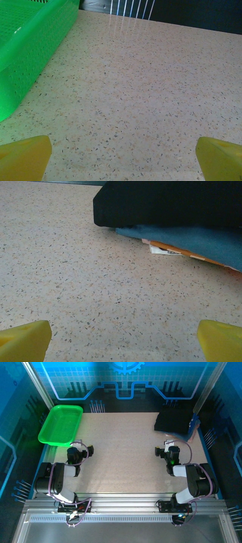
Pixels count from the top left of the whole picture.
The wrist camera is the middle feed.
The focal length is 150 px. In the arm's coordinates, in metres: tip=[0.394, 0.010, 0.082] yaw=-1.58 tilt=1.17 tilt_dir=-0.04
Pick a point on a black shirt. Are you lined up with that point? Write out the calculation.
Black shirt: pixel (170, 204)
Spot straight below the gripper: (118, 353)
Gap right in the image ≈ 0.060 m
Gap up in the image ≈ 0.152 m
Image right, in the arm's axes = (cos(yaw), sin(yaw)) = (cos(-1.58), sin(-1.58)) = (-0.009, -1.000)
Image up, in the arm's axes = (-sin(yaw), cos(yaw)) = (1.000, -0.009)
Move = gap right × image right + gap up × image up = 0.060 × (-0.009, -1.000) + 0.152 × (1.000, -0.009) = (0.151, -0.061) m
Target = tip + move = (0.394, 0.010) + (0.151, -0.061) = (0.545, -0.051) m
Length of the move = √(0.151² + (-0.061)²) = 0.163 m
Lined up (within 0.02 m)? 0.163 ≥ 0.02, so no
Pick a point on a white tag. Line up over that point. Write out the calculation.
White tag: pixel (161, 250)
Spot straight below the gripper: (118, 353)
Gap right in the image ≈ 0.065 m
Gap up in the image ≈ 0.145 m
Image right, in the arm's axes = (cos(yaw), sin(yaw)) = (cos(-1.58), sin(-1.58)) = (-0.009, -1.000)
Image up, in the arm's axes = (-sin(yaw), cos(yaw)) = (1.000, -0.009)
Move = gap right × image right + gap up × image up = 0.065 × (-0.009, -1.000) + 0.145 × (1.000, -0.009) = (0.144, -0.066) m
Target = tip + move = (0.394, 0.010) + (0.144, -0.066) = (0.538, -0.056) m
Length of the move = √(0.144² + (-0.066)²) = 0.158 m
Lined up before the move (within 0.02 m)? 0.158 ≥ 0.02, so no
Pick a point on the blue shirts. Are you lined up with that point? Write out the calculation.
Blue shirts: pixel (181, 237)
Spot straight below the gripper: (118, 353)
Gap right in the image ≈ 0.082 m
Gap up in the image ≈ 0.131 m
Image right, in the arm's axes = (cos(yaw), sin(yaw)) = (cos(-1.58), sin(-1.58)) = (-0.009, -1.000)
Image up, in the arm's axes = (-sin(yaw), cos(yaw)) = (1.000, -0.009)
Move = gap right × image right + gap up × image up = 0.082 × (-0.009, -1.000) + 0.131 × (1.000, -0.009) = (0.130, -0.083) m
Target = tip + move = (0.394, 0.010) + (0.130, -0.083) = (0.524, -0.073) m
Length of the move = √(0.130² + (-0.083)²) = 0.154 m
Lined up (within 0.02 m)? 0.154 ≥ 0.02, so no
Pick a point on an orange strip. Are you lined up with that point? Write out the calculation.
Orange strip: pixel (181, 251)
Spot straight below the gripper: (118, 353)
Gap right in the image ≈ 0.090 m
Gap up in the image ≈ 0.130 m
Image right, in the arm's axes = (cos(yaw), sin(yaw)) = (cos(-1.58), sin(-1.58)) = (-0.009, -1.000)
Image up, in the arm's axes = (-sin(yaw), cos(yaw)) = (1.000, -0.009)
Move = gap right × image right + gap up × image up = 0.090 × (-0.009, -1.000) + 0.130 × (1.000, -0.009) = (0.129, -0.091) m
Target = tip + move = (0.394, 0.010) + (0.129, -0.091) = (0.523, -0.081) m
Length of the move = √(0.129² + (-0.091)²) = 0.158 m
Lined up (within 0.02 m)? 0.158 ≥ 0.02, so no
